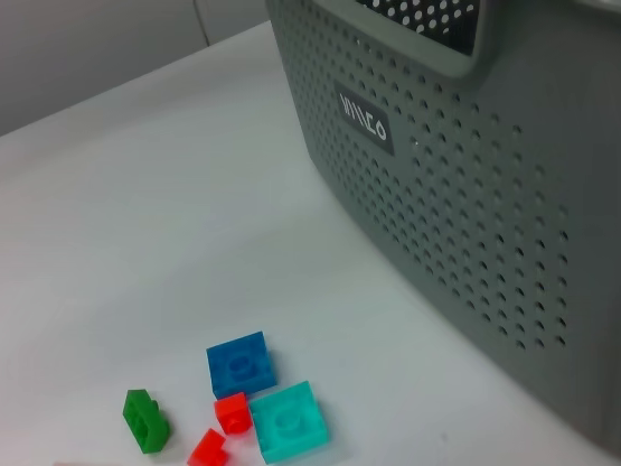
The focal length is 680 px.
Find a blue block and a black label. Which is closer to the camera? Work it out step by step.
Blue block: pixel (241, 366), depth ≈ 35.1 cm
Black label: pixel (367, 118), depth ≈ 31.3 cm
Comparison: 31.3 < 35.1
Closer to the camera: black label
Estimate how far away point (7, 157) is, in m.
0.621
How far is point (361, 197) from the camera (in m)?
0.375
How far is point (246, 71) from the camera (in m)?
0.626
